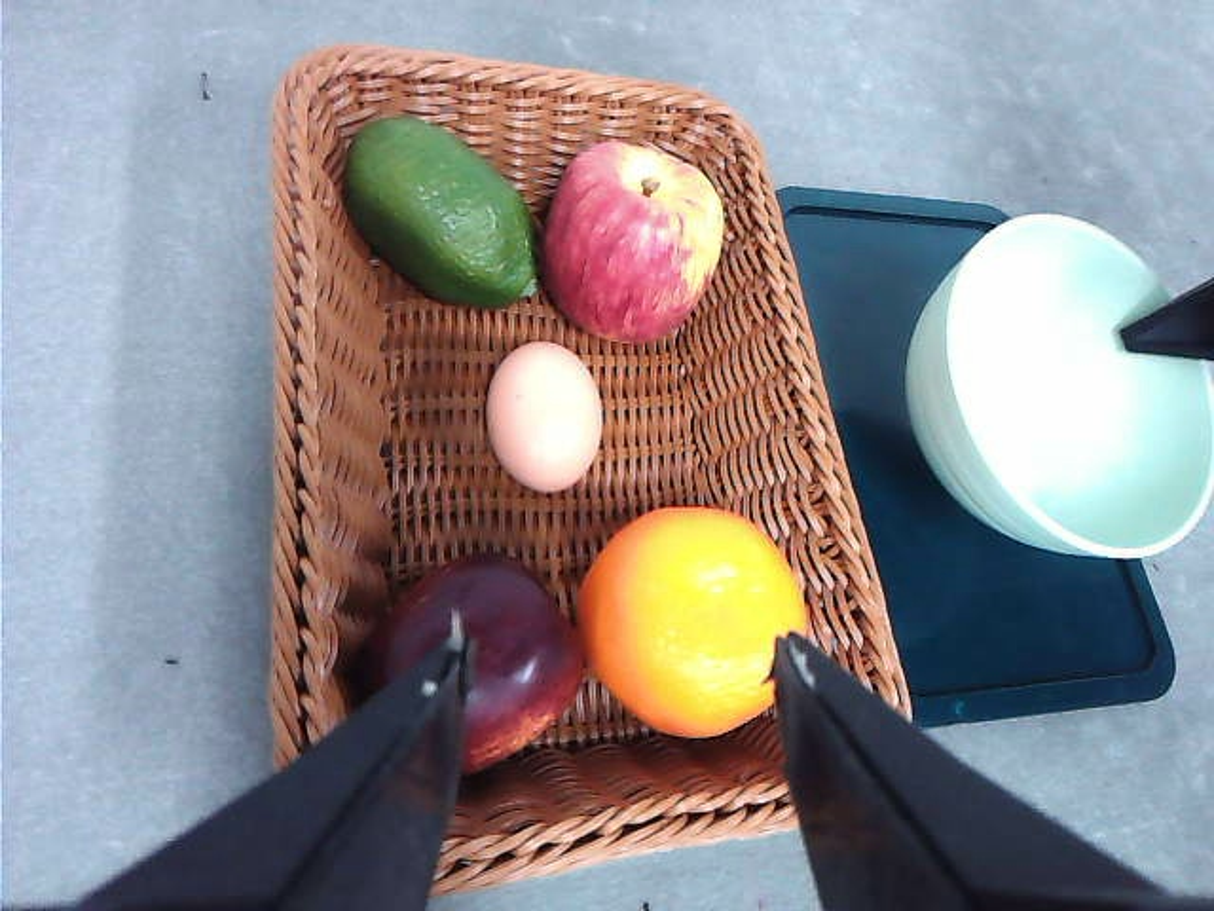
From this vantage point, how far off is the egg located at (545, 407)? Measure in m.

0.311 metres

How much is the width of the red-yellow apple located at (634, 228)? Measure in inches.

2.6 inches

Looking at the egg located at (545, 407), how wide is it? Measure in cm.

4.2 centimetres

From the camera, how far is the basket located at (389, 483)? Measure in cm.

32.7 centimetres

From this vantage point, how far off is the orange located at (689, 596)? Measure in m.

0.277 metres

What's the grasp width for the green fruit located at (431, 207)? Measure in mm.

54 millimetres

